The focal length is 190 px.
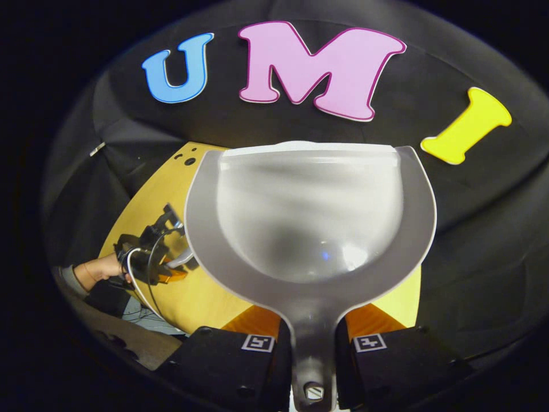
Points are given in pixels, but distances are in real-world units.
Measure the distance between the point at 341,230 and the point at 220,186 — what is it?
123mm

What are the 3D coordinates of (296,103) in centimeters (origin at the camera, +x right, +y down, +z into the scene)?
(4.0, -28.3, 38.1)

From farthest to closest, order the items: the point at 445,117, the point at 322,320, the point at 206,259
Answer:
1. the point at 445,117
2. the point at 206,259
3. the point at 322,320

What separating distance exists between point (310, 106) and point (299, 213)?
0.362 m

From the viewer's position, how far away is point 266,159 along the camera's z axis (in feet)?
0.536

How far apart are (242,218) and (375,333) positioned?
144 millimetres

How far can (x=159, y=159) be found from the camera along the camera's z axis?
2.185 ft

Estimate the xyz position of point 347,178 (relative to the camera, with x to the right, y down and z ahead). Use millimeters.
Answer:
(63, -28, 149)

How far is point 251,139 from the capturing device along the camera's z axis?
573 millimetres

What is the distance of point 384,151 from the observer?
0.453 ft

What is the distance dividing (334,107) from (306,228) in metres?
0.366

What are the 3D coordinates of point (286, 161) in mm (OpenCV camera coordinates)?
(10, -46, 159)

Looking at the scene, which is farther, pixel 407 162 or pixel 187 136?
pixel 187 136

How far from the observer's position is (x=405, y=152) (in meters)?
0.131

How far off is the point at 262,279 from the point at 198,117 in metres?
0.615

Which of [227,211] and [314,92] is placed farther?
[314,92]

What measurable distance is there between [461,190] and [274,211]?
65.1 cm

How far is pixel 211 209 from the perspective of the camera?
0.163 m

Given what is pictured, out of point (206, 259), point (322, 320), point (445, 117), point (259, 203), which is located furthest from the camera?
point (445, 117)

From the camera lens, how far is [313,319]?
0.293 feet

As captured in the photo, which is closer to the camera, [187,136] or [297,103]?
[297,103]

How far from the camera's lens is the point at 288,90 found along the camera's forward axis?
34.9 centimetres

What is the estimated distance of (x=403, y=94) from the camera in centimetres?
24.1
